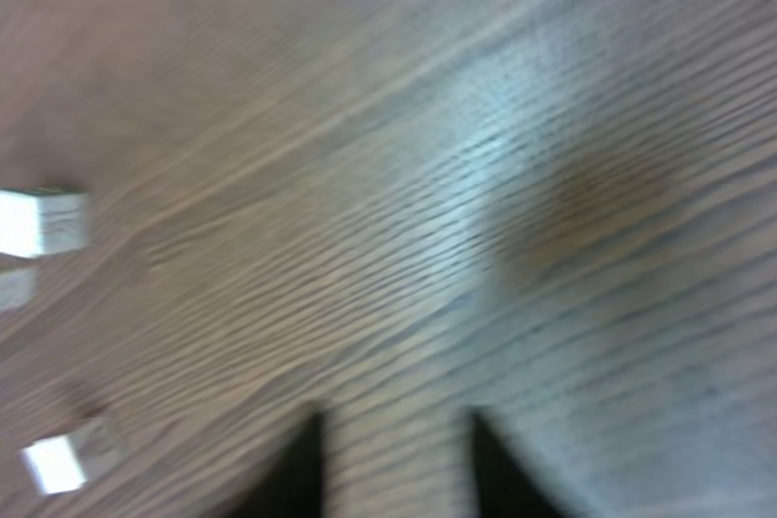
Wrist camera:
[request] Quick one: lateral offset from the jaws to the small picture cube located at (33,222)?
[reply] Roughly 187 mm left.
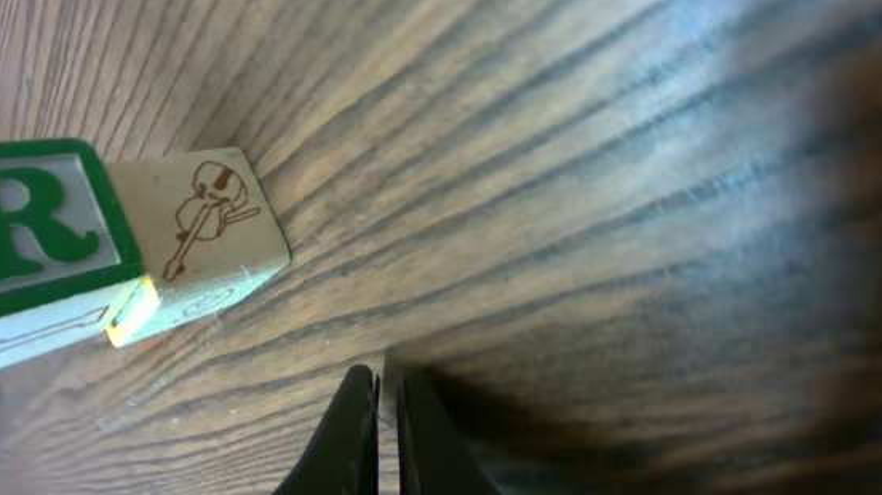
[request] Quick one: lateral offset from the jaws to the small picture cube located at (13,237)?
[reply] Roughly 60 mm left.
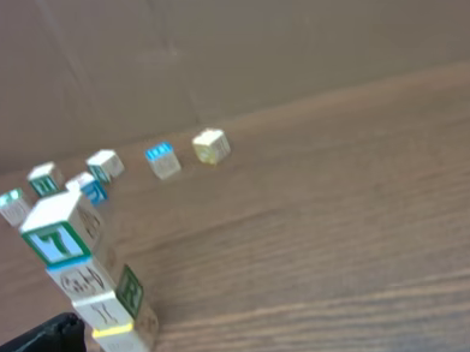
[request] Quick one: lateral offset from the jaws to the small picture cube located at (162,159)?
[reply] Roughly 157 mm left.
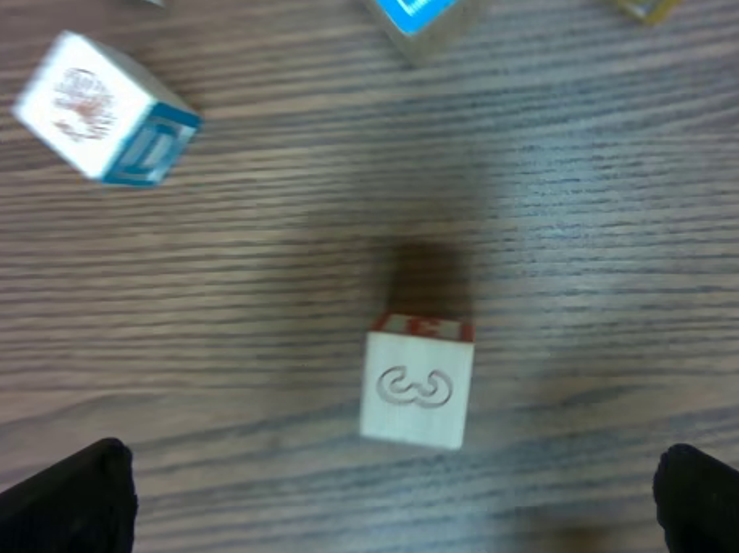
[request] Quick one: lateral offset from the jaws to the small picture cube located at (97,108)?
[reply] Roughly 86 mm left.
